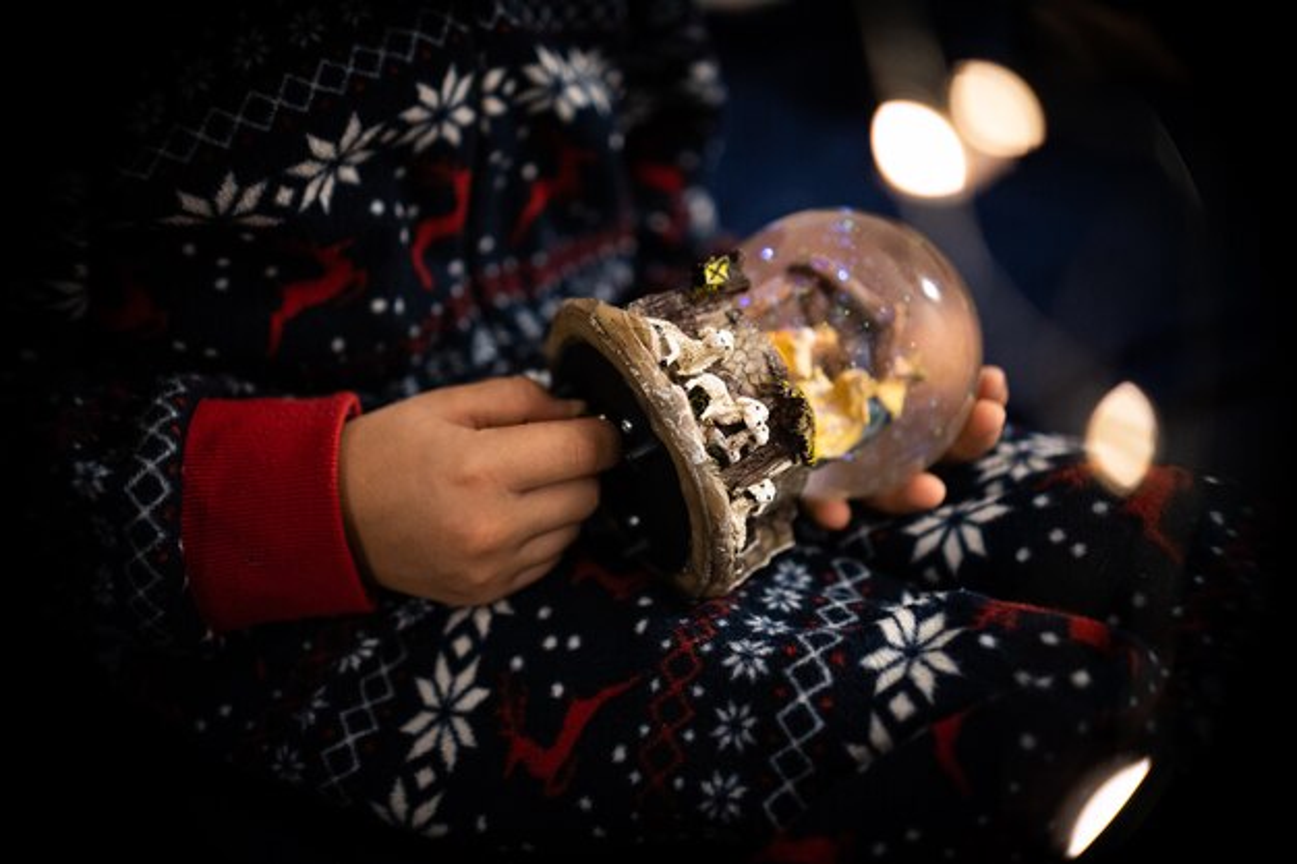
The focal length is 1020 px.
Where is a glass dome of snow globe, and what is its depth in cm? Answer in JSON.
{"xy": [865, 342], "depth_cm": 31.0}
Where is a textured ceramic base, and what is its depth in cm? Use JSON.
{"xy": [682, 448], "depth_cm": 26.3}
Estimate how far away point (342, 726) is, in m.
0.314
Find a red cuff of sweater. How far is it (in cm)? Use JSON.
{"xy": [268, 512], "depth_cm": 30.7}
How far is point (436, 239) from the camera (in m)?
0.367
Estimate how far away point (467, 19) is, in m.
0.335
